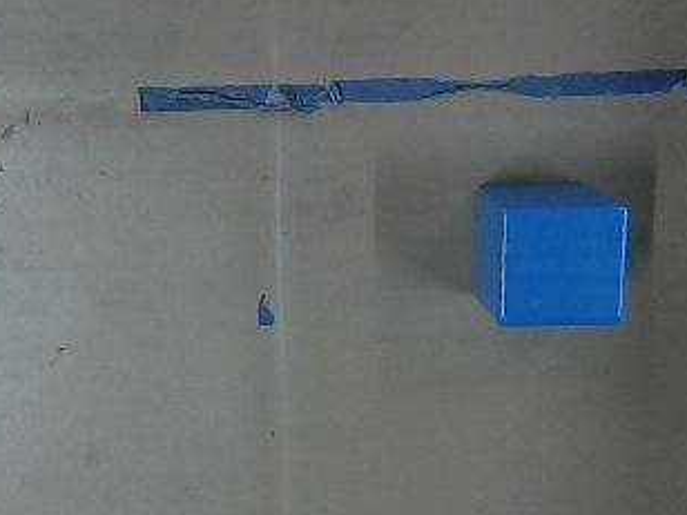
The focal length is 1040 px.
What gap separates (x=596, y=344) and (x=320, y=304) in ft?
0.409

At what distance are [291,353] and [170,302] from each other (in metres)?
0.058

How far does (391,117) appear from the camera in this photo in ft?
1.449

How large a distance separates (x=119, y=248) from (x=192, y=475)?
0.364 feet

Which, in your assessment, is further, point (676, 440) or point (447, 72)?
point (676, 440)

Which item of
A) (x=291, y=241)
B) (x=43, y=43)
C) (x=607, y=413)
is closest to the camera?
(x=43, y=43)

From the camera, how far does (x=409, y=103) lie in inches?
17.36

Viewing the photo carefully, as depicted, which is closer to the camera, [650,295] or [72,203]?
[72,203]

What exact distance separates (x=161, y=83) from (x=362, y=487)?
204 mm

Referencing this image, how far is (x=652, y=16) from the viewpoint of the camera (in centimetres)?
44.1

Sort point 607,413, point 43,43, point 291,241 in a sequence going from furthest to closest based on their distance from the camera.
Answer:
point 607,413, point 291,241, point 43,43

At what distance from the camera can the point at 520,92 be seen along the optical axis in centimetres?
44.4

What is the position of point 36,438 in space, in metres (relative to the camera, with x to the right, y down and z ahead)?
(-0.139, 0.082, 0.462)

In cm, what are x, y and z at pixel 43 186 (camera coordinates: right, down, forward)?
(-12.8, -3.1, 43.6)

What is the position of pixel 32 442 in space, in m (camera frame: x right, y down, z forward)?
(-0.141, 0.084, 0.462)

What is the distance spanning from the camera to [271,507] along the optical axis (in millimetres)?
479

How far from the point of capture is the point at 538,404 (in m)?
0.478

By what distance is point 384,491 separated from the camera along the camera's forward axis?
0.482 m

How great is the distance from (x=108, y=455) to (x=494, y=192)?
8.19 inches

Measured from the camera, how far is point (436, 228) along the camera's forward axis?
454mm

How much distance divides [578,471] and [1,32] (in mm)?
321

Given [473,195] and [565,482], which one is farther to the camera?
[565,482]

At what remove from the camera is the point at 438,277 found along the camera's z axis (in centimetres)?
46.0
